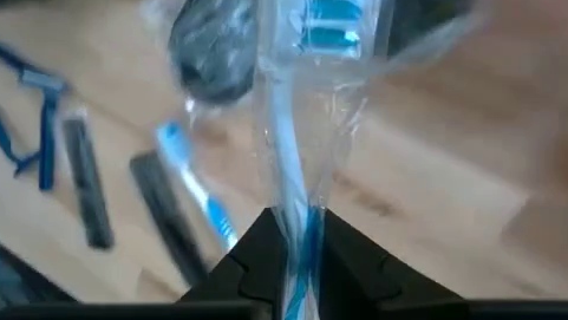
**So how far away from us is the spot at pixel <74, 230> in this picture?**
~366 millimeters

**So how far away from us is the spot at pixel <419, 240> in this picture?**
~252 millimeters

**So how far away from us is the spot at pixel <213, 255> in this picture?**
~315 millimeters

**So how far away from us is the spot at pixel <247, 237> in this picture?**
~83 millimeters

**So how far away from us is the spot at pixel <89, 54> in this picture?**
~299 millimeters

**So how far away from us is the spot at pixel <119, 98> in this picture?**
~301 millimeters

